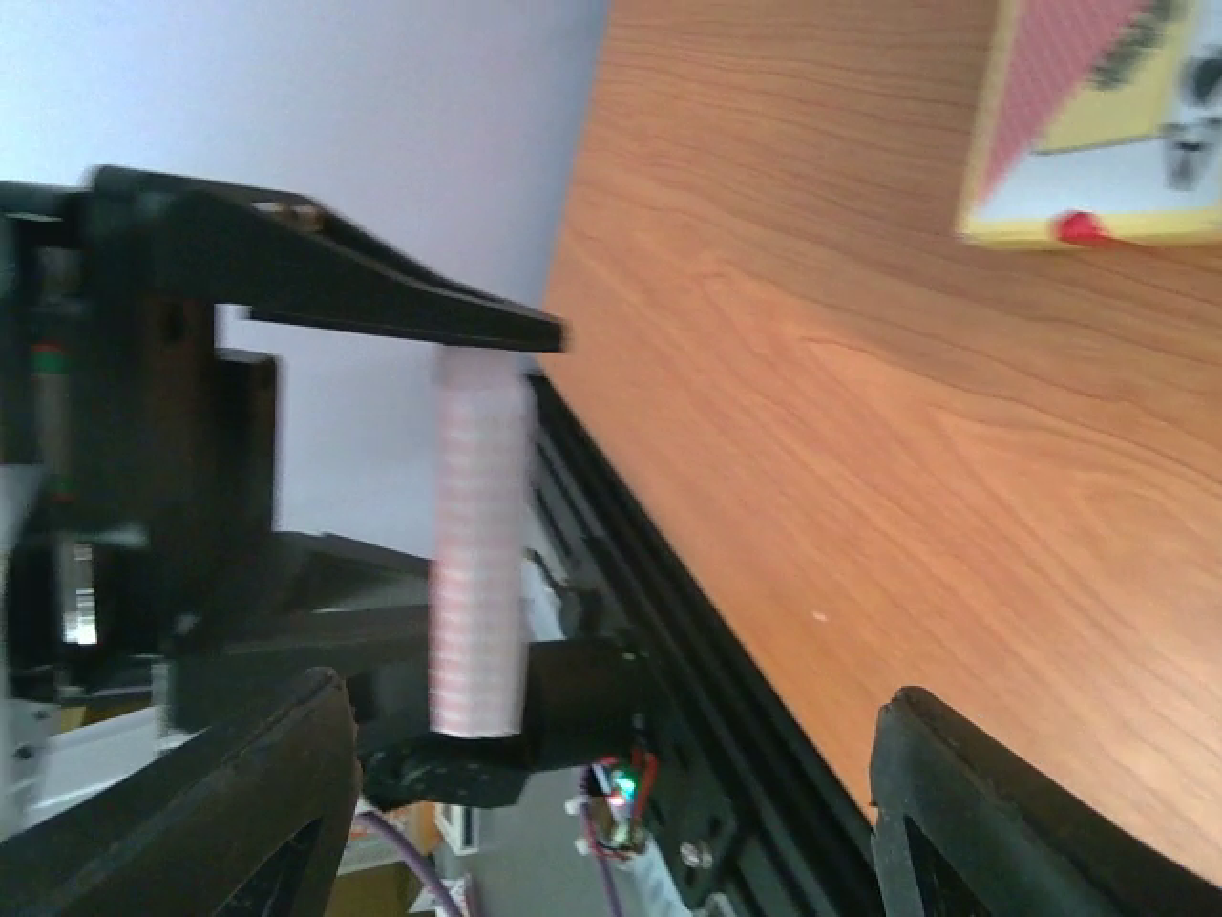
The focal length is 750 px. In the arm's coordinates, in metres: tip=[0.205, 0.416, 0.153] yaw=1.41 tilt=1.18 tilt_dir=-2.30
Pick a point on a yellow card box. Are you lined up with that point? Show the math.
Yellow card box: pixel (1096, 144)
Spot straight below the gripper: right of the picture
Gap right in the picture ≈ -0.011 m
Gap up in the picture ≈ 0.109 m
Picture right, in the arm's axes = (cos(yaw), sin(yaw)) = (cos(1.41), sin(1.41)) = (0.160, 0.987)
Picture up, in the arm's axes = (-sin(yaw), cos(yaw)) = (-0.987, 0.160)
Move = gap right × picture right + gap up × picture up = -0.011 × (0.160, 0.987) + 0.109 × (-0.987, 0.160) = (-0.109, 0.007) m
New position = tip + move = (0.205, 0.416) + (-0.109, 0.007) = (0.096, 0.423) m
Distance to move = √((-0.109)² + 0.007²) = 0.109 m
Lined up (within 0.02 m)? 0.109 ≥ 0.02, so no
